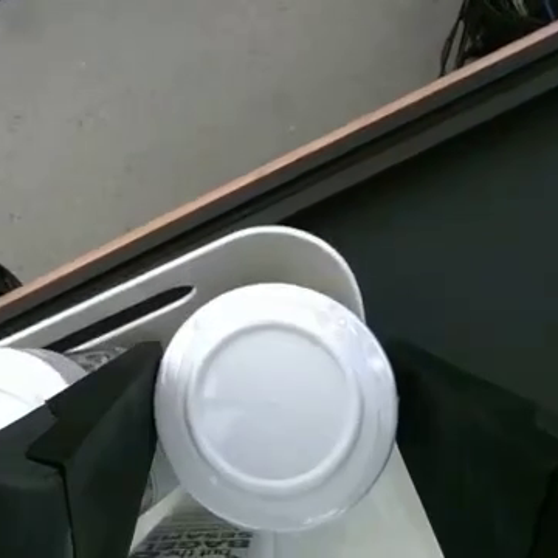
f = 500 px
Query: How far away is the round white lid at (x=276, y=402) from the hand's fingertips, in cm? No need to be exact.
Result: 2 centimetres
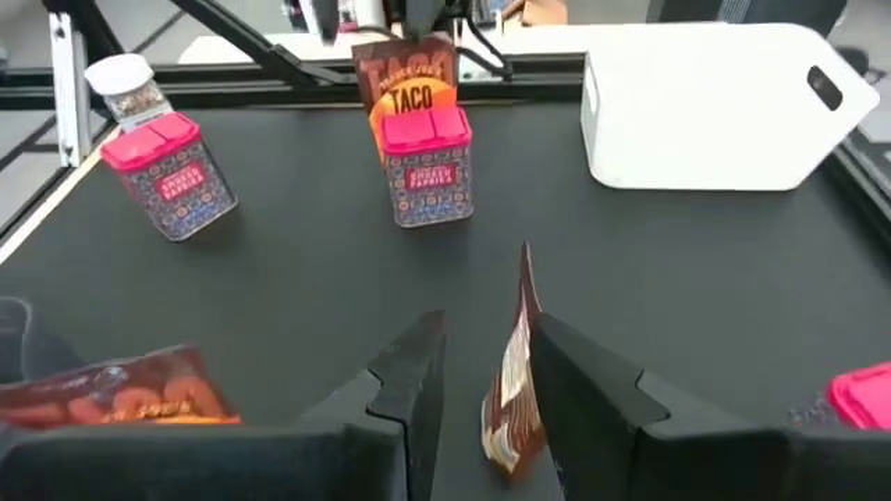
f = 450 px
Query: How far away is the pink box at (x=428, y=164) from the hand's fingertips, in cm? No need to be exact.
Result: 24 centimetres
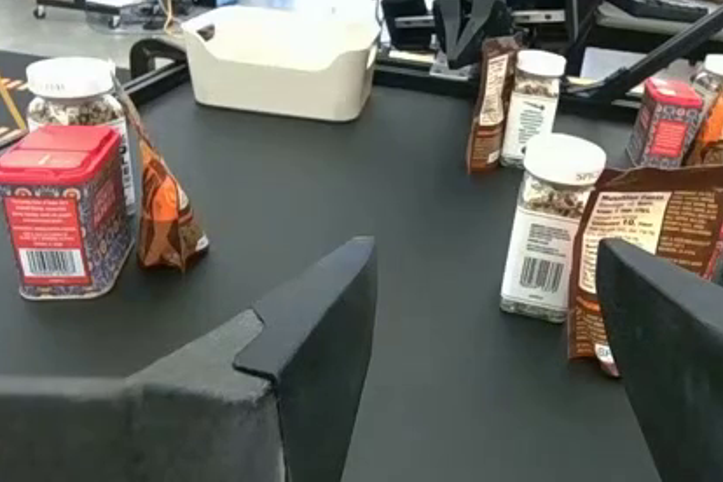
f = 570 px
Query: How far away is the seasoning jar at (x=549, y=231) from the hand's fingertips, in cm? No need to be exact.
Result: 22 centimetres
